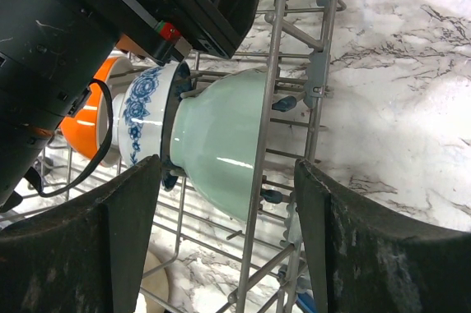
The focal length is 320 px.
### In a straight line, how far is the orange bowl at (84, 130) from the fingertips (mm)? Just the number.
199

